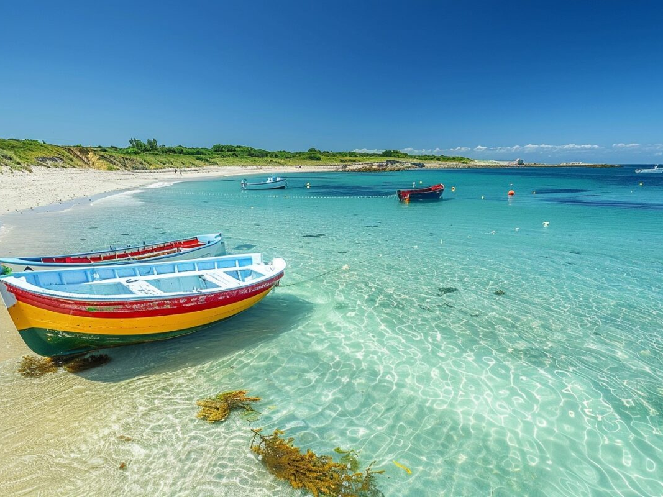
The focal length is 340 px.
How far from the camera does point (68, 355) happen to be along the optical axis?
816 centimetres

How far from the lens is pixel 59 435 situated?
19.4 feet

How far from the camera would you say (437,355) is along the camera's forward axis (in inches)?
344

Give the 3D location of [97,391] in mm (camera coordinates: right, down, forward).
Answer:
(-4803, 2937, 7099)

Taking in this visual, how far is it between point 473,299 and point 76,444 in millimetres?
11314

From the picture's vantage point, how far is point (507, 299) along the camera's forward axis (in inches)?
474

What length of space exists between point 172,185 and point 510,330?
195ft

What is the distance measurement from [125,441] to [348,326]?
6052mm

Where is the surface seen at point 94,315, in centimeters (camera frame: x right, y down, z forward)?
(-508, 145, 741)

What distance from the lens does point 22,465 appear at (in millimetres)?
5328

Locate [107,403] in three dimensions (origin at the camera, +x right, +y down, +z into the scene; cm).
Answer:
(-439, 304, 676)

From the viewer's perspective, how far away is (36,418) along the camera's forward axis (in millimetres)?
6233

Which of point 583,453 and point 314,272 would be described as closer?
point 583,453

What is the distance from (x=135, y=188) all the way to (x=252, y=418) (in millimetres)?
53758

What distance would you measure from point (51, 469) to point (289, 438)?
3628 millimetres

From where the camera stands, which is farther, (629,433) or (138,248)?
(138,248)

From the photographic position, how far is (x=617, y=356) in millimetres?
8606

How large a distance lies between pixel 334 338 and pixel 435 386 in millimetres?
3059

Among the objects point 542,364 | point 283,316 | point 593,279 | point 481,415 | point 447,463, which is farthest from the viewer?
point 593,279

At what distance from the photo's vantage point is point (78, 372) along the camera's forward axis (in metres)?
7.63

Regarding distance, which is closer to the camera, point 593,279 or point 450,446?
point 450,446

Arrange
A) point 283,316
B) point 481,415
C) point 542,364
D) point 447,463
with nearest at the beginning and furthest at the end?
point 447,463, point 481,415, point 542,364, point 283,316

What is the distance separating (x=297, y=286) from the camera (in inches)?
527
